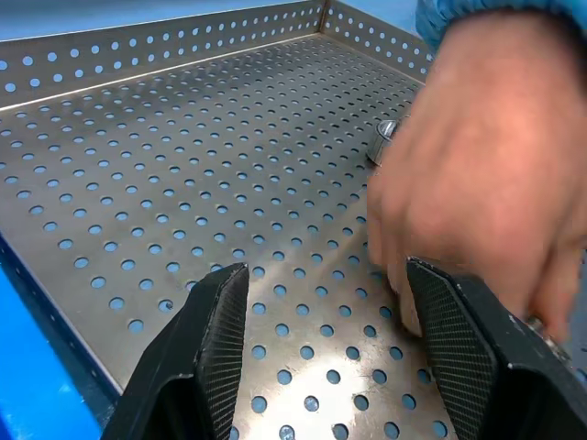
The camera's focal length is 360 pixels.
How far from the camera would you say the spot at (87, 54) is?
10.3 inches
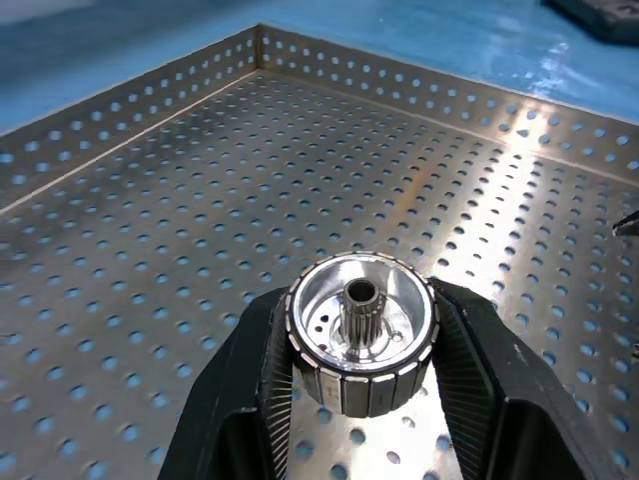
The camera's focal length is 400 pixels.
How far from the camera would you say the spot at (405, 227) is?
9.6 inches
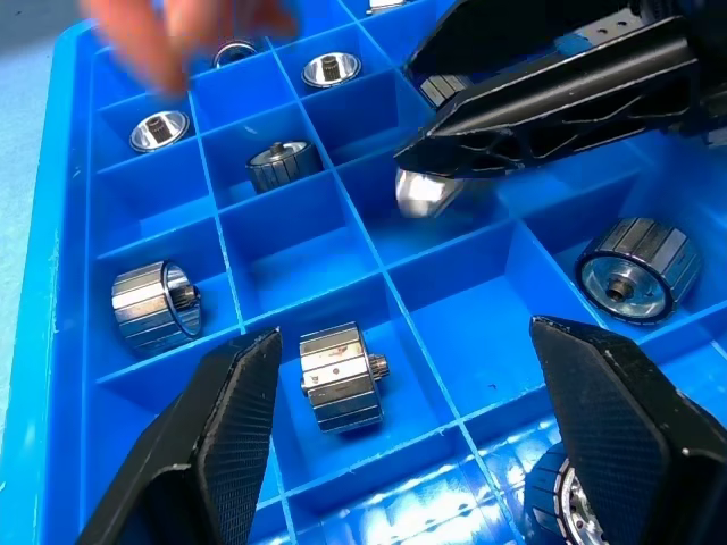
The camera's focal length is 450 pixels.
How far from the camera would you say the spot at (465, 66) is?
6.8 inches
